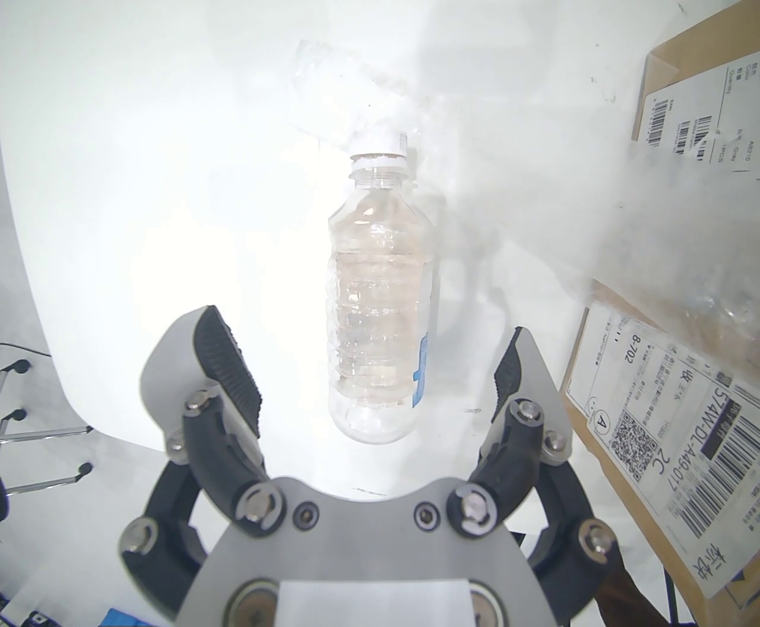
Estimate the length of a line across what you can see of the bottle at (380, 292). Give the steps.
Real size ≈ 17.4 cm
Opposite edges: (380, 128), (380, 443)
Apparent size = 443 − 128 = 315 px
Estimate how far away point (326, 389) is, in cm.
25.0
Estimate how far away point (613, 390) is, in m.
0.159
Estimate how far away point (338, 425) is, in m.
0.188
